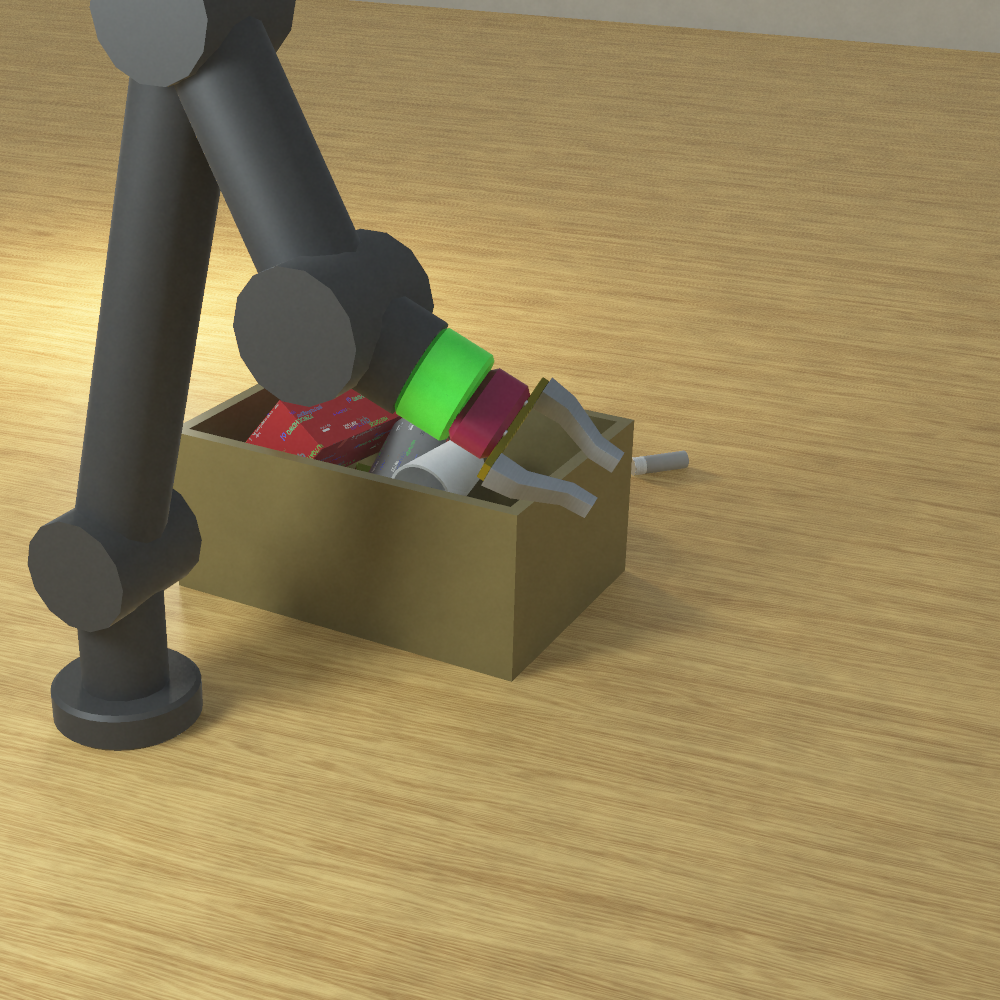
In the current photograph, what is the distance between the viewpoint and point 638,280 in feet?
8.801

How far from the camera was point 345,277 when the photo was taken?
1131 millimetres

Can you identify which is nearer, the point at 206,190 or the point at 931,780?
the point at 206,190

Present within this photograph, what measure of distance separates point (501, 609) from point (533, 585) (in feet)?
0.138

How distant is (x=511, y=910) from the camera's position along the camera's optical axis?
1257 millimetres

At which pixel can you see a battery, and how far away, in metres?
(659, 462), 1.986 metres

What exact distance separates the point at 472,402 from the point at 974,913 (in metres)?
0.543

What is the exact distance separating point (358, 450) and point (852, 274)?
4.210 ft

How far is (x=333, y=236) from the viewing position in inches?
45.43

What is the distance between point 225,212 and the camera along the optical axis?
2987 mm

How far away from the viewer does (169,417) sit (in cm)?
133.1

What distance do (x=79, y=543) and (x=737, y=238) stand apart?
5.878 feet

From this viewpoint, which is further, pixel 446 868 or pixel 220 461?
pixel 220 461

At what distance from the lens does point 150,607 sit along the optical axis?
1.423 meters

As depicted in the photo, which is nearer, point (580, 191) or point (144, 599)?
point (144, 599)

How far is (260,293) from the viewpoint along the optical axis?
113.9 cm

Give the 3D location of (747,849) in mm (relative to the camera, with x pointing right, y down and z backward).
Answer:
(196, 276, -1332)

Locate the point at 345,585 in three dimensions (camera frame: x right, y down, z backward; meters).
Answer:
(-0.147, 0.082, -1.607)
